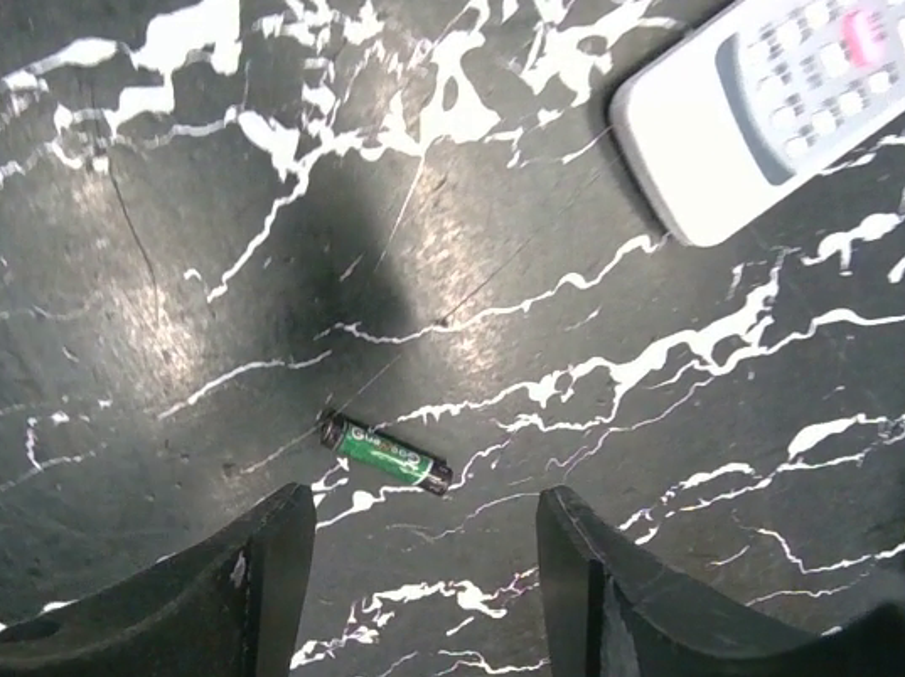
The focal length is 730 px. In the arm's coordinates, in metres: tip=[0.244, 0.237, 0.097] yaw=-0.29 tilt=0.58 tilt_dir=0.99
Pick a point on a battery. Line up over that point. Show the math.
Battery: pixel (346, 437)
Where the gripper would land: (380, 384)
Gap right in the image ~ -0.011 m
Gap up in the image ~ -0.015 m
Image right, in the arm's axes = (cos(yaw), sin(yaw)) = (cos(-0.29), sin(-0.29)) = (0.958, -0.286)
Image up, in the arm's axes = (-sin(yaw), cos(yaw)) = (0.286, 0.958)
Move = gap right * image right + gap up * image up = -0.011 * (0.958, -0.286) + (-0.015) * (0.286, 0.958) = (-0.015, -0.011) m
Target = tip + move = (0.244, 0.237) + (-0.015, -0.011) = (0.229, 0.226) m
Distance to move = sqrt((-0.015)**2 + (-0.011)**2) = 0.019 m
Lined up before the move (within 0.02 m)? 0.019 < 0.02, so yes
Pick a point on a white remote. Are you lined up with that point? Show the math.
White remote: pixel (787, 79)
Where the gripper would land: (380, 384)
Gap right in the image ~ 0.115 m
Gap up in the image ~ 0.087 m
Image right, in the arm's axes = (cos(yaw), sin(yaw)) = (cos(-0.29), sin(-0.29)) = (0.958, -0.286)
Image up, in the arm's axes = (-sin(yaw), cos(yaw)) = (0.286, 0.958)
Move = gap right * image right + gap up * image up = 0.115 * (0.958, -0.286) + 0.087 * (0.286, 0.958) = (0.135, 0.050) m
Target = tip + move = (0.244, 0.237) + (0.135, 0.050) = (0.379, 0.287) m
Distance to move = sqrt(0.135**2 + 0.050**2) = 0.144 m
Lined up (within 0.02 m)? 0.144 >= 0.02, so no
